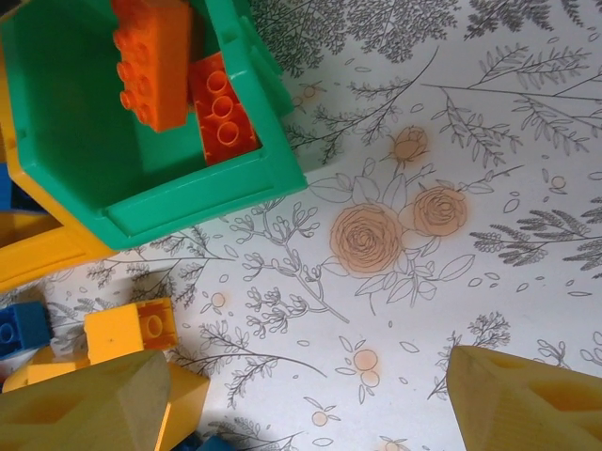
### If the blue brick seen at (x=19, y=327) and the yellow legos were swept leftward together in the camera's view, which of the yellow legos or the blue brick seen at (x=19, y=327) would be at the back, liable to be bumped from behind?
the yellow legos

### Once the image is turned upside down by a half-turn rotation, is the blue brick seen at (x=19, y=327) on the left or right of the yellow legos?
right

